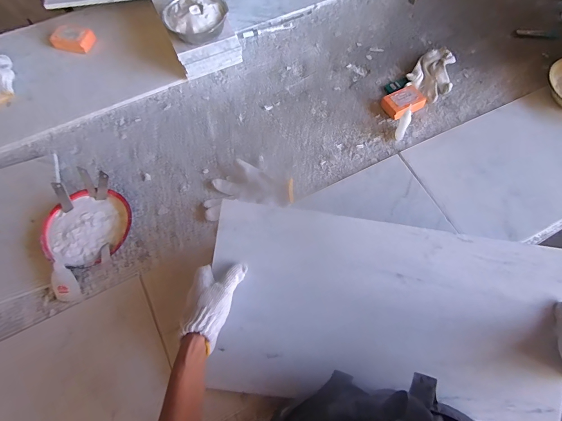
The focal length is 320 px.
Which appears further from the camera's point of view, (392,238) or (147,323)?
(147,323)

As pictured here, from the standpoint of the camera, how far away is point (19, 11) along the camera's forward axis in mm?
1797

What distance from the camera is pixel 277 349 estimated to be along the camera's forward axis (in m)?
0.525

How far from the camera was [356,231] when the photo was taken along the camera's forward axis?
1.714 feet

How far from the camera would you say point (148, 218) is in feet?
2.363

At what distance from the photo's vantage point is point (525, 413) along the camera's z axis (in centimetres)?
49.5

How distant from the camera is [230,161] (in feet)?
2.508

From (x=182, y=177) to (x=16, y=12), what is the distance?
1.791m

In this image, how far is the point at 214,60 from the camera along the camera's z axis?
2.774 ft

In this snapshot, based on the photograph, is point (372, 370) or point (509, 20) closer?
point (372, 370)

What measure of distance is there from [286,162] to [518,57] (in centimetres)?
72.3

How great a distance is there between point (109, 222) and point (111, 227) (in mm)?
13

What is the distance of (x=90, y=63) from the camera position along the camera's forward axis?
913 mm

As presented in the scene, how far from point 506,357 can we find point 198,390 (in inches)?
19.07

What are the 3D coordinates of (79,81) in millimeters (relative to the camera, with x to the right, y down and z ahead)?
(-519, -334, 891)

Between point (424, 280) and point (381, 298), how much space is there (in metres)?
0.075

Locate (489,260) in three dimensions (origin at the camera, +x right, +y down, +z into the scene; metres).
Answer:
(0.341, 0.082, 0.494)

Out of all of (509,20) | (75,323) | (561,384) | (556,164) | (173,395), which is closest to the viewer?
(173,395)

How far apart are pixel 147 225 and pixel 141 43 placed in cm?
54.8

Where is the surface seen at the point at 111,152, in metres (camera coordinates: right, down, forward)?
(-0.397, -0.135, 0.800)

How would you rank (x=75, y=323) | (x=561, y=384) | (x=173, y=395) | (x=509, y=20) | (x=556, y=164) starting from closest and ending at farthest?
(x=173, y=395) < (x=561, y=384) < (x=75, y=323) < (x=556, y=164) < (x=509, y=20)

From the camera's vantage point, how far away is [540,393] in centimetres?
49.6
